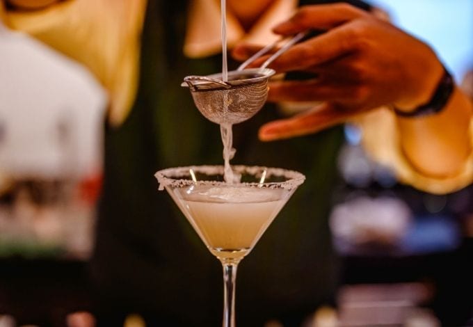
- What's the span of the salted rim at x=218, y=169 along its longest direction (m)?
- 0.117 m
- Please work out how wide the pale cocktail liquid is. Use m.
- 0.069 m
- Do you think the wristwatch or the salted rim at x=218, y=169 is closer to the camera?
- the salted rim
